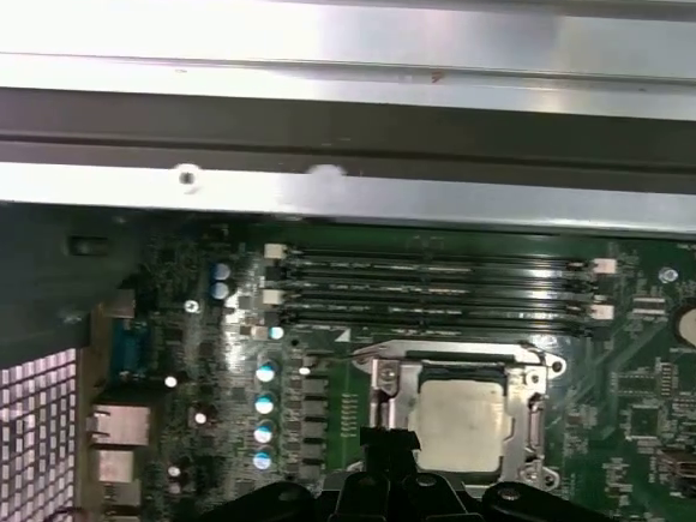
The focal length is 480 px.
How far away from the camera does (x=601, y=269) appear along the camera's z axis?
0.21 meters

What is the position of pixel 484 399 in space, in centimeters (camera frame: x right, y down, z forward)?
(6.5, 6.5, 22.2)

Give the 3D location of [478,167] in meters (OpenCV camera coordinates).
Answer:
(0.022, -0.016, 0.079)

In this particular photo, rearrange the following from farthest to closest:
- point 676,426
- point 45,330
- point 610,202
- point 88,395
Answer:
point 676,426 → point 88,395 → point 45,330 → point 610,202

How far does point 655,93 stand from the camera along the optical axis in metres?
0.26

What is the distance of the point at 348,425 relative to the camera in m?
0.23

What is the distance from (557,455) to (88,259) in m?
0.22

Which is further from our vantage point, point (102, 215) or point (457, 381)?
point (457, 381)

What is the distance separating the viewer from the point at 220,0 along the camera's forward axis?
0.833ft

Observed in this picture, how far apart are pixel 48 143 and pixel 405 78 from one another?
0.21m

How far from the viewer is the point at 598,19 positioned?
0.827 feet

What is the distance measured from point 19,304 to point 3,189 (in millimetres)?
70

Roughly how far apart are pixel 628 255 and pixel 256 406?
19.4cm

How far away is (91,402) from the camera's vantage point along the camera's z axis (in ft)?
0.67

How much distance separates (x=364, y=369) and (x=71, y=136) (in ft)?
0.57

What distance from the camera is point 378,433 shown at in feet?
0.50

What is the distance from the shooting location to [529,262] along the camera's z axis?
226mm

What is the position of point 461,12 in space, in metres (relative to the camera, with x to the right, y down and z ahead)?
(0.061, -0.134, 0.253)

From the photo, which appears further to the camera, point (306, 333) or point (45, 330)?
point (306, 333)

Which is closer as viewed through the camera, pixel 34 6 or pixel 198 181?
pixel 198 181

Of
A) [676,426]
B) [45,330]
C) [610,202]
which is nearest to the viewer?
[610,202]

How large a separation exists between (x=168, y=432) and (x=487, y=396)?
0.16 metres

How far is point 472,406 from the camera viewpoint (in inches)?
8.73
